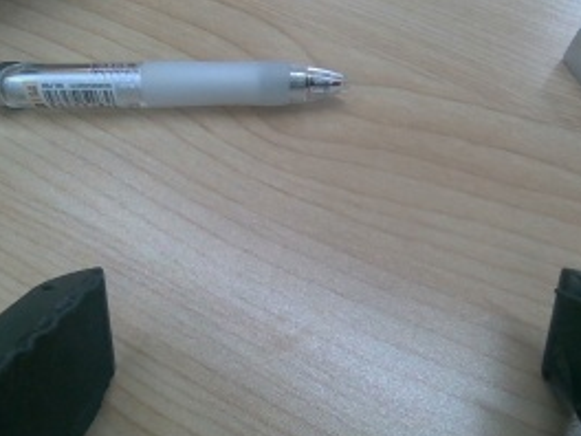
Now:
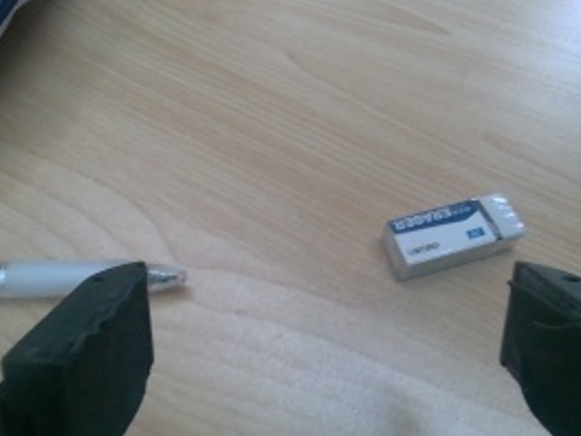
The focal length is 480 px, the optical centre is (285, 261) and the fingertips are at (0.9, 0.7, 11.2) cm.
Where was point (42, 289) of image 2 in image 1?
[184, 96]
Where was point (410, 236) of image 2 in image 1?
out of view
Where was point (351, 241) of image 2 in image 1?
[528, 61]
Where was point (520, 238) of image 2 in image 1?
out of view
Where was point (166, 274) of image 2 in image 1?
[328, 77]
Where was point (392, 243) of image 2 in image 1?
out of view
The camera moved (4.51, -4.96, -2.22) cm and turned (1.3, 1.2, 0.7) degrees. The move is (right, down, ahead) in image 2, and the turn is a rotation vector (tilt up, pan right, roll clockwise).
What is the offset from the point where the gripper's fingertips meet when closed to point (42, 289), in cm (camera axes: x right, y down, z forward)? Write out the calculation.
Match in image 1: (184, 96)
Lens distortion: small
Corrected for the turn = (184, 96) rotated by (-1.3, -1.2, -0.7) degrees = (172, 109)
Disparity in y = 109 - 289 = -180 px
Pixels from centre = 109 - 261 = -152 px
Depth = (focal length × move down - pixels from centre × move ahead) / disparity = (480 × (-4.96) - (-152) × (-2.22)) / (-180) = (-2380.8 - 337.44) / (-180) = -2718.24 / (-180) = 15.1 cm
Right of the camera = (x - centre x) × depth / focal length = (42 - 285) × 15.1 / 480 = -7.6 cm
Down from the camera = (y - centre y) × depth / focal length = (289 - 261) × 15.1 / 480 = 0.9 cm
From the fingertips = (right, down, depth) - fingertips = (-7.6, 0.9, 15.1) - (0.9, 0.7, 11.2) = (-8.5, 0.2, 3.9) cm
Would the fingertips close on that exact spot? no
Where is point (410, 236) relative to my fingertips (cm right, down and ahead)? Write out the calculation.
Match in image 1: out of view, so can't triangulate
Estimated depth ≈ 15.2 cm
Right of the camera = (x - centre x) × depth / focal length = (410 - 285) × 15.2 / 480 = 4.0 cm
Down from the camera = (y - centre y) × depth / focal length = (236 - 261) × 15.2 / 480 = -0.8 cm
From the fingertips = (right, down, depth) - fingertips = (4.0, -0.8, 15.2) - (0.9, 0.7, 11.2) = (3.1, -1.5, 4.0) cm
Would the fingertips close on that exact spot? no
